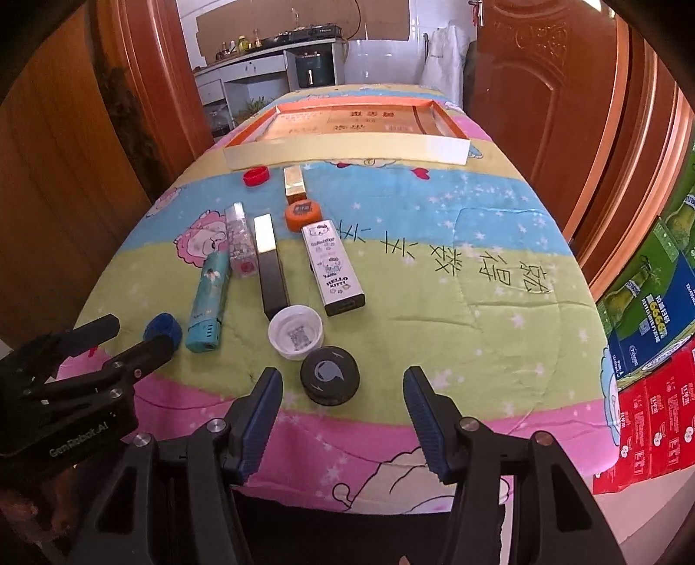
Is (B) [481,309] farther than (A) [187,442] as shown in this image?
Yes

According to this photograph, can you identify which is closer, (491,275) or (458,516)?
(458,516)

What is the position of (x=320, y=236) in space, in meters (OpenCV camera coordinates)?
(-0.018, -0.048, 0.187)

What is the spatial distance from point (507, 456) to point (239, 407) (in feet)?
0.30

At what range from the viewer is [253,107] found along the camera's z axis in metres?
1.54

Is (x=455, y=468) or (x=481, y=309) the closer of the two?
(x=455, y=468)

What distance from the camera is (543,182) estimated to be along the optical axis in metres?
0.54

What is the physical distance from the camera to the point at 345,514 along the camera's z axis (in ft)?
0.32

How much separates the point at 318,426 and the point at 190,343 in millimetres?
94

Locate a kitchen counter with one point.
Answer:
(269, 56)

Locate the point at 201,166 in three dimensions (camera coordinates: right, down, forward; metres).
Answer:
(-0.222, -0.212, 0.330)

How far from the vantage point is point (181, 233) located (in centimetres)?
22.9

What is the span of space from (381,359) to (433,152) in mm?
244

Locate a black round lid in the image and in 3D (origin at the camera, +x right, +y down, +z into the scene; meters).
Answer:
(329, 374), at (-0.007, 0.035, 0.126)

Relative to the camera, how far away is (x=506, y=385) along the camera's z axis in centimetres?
12.4

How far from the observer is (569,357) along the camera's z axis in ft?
0.41

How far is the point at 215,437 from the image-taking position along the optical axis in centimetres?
6.8

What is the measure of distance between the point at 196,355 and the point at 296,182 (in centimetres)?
16.9

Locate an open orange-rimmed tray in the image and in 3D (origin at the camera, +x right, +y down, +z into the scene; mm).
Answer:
[347,150], at (3, -174, 268)

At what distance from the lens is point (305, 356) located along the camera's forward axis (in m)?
0.14
